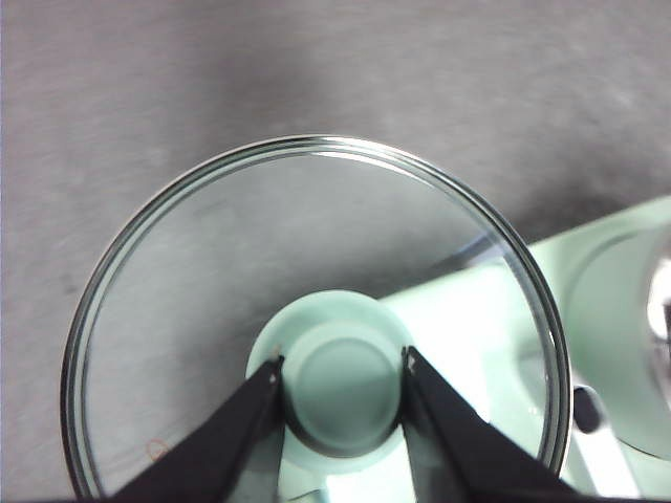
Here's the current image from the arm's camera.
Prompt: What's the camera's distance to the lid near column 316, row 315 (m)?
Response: 0.118 metres

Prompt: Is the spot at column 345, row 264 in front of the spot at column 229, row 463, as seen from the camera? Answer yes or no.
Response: no

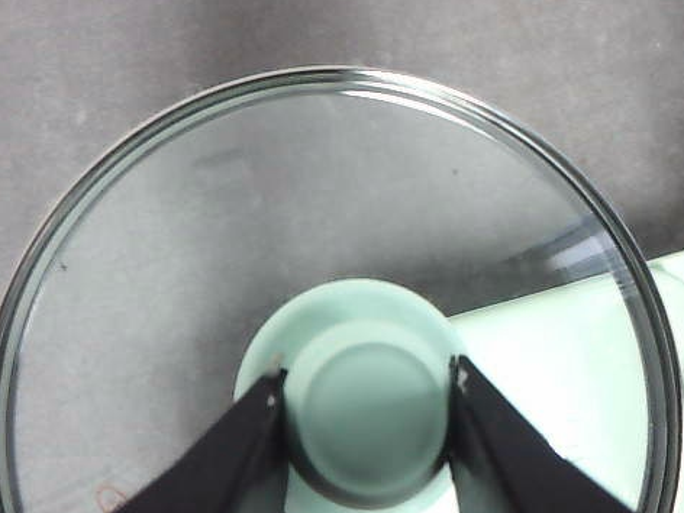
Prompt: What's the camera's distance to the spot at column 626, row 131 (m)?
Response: 0.399 metres

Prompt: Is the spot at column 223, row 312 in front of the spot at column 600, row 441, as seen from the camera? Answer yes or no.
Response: no

